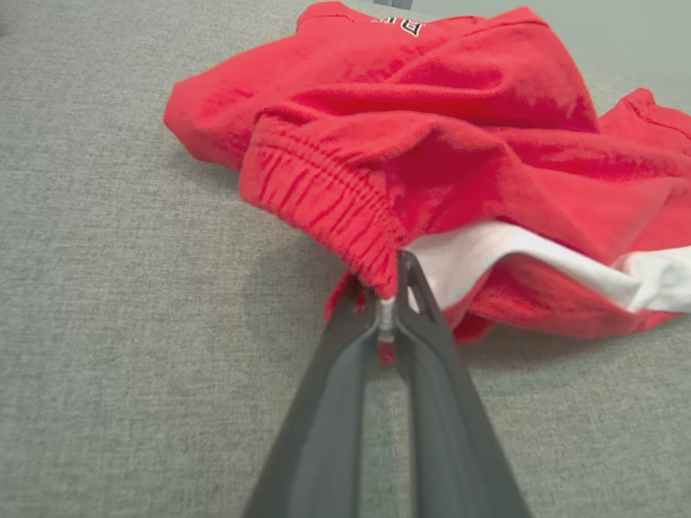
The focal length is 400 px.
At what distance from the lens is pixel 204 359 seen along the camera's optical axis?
12.3cm

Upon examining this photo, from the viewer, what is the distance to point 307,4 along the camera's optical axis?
295 mm

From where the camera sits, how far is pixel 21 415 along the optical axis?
4.25 inches

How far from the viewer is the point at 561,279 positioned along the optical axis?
0.102 meters

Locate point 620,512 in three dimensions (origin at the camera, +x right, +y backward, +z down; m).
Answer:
(0.088, -0.118, 0.081)

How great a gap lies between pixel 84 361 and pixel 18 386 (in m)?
0.017

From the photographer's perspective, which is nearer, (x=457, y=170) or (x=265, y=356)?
(x=457, y=170)

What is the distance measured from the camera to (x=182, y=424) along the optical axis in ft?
0.371

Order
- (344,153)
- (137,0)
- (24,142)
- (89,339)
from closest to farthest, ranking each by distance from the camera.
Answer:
(344,153) < (89,339) < (24,142) < (137,0)

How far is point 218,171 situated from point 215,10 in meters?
0.165

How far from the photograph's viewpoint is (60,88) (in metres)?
0.181

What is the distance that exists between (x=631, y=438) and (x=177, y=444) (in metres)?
0.147

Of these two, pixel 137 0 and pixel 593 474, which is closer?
pixel 593 474

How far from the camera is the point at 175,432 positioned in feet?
0.367

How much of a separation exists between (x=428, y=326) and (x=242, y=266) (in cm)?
8.4

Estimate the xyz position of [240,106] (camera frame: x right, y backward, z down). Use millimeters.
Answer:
(-38, -145, -57)

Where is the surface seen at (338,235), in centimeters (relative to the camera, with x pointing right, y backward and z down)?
(-0.1, -8.9, -0.5)

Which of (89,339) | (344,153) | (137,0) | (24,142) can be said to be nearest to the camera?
(344,153)

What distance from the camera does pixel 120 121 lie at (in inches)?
6.82

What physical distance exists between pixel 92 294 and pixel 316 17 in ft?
0.635

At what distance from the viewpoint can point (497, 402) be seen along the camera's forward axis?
129 mm

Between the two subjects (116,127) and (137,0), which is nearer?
(116,127)

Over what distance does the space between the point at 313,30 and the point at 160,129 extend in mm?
81
